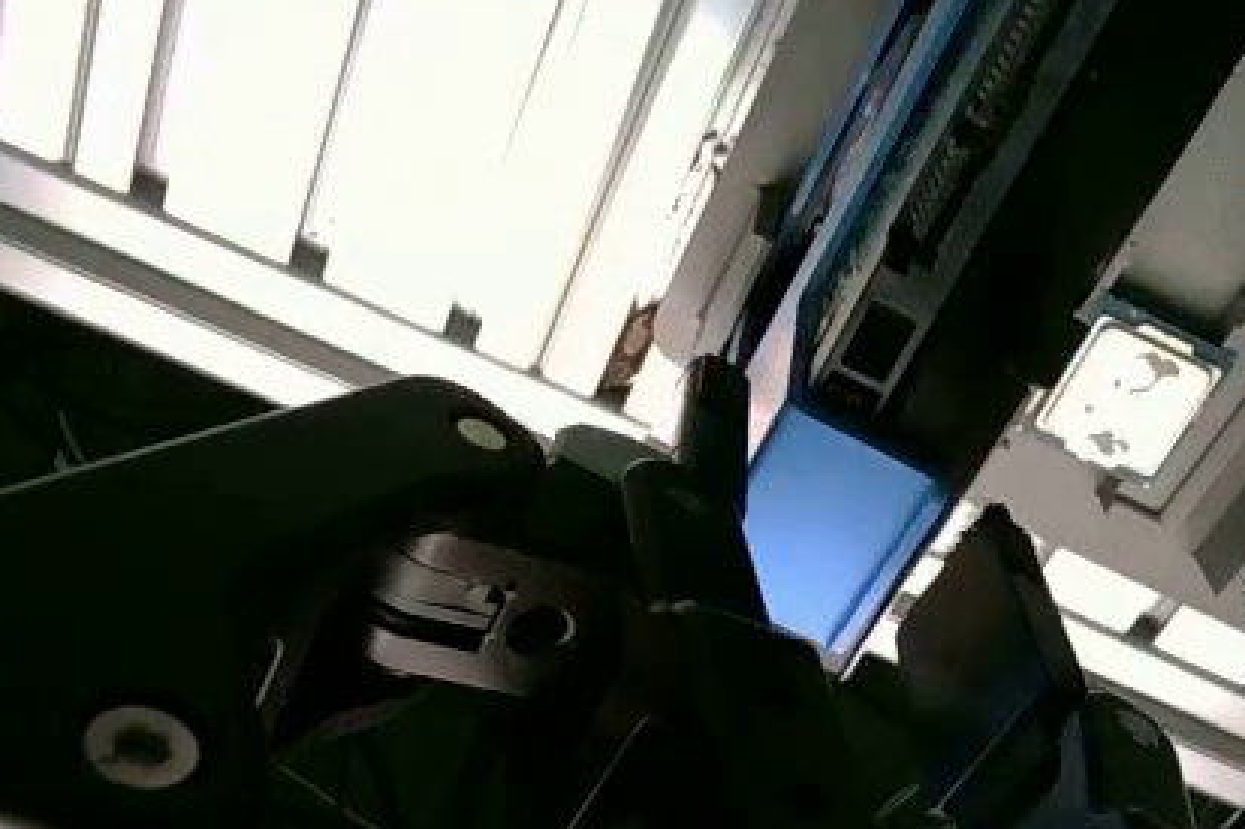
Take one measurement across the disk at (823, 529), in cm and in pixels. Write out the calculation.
Physical span ~ 2.1 cm
Edges: (749, 483), (900, 578)
Span in the image = sqrt((900 - 749)**2 + (578 - 483)**2) = 178 px
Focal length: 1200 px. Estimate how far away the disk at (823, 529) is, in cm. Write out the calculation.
Distance = focal length * physical span / span in the image = 1200 * 2.1 / 178 = 14.2 cm
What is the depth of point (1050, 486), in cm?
29.6
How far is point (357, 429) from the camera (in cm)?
10.1
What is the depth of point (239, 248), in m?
0.286
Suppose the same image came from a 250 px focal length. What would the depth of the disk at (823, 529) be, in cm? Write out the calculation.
Distance = focal length * physical span / span in the image = 250 * 2.1 / 178 = 2.9 cm
